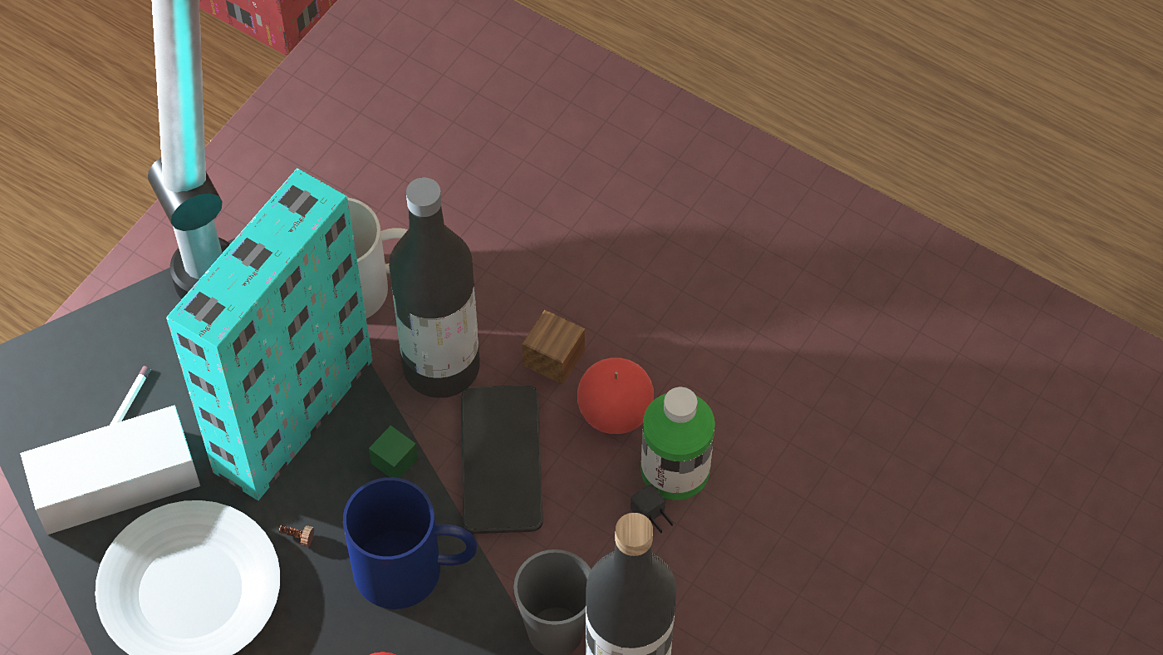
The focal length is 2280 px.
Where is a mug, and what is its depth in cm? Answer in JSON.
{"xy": [394, 531], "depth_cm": 214.1}
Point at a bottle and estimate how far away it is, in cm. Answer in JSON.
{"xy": [677, 444], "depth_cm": 207.9}
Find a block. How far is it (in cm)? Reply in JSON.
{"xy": [553, 347], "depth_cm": 219.7}
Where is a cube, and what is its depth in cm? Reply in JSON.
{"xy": [393, 453], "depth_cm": 215.2}
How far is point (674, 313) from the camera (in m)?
2.268
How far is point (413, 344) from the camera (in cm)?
214.2
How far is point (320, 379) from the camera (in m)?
2.145
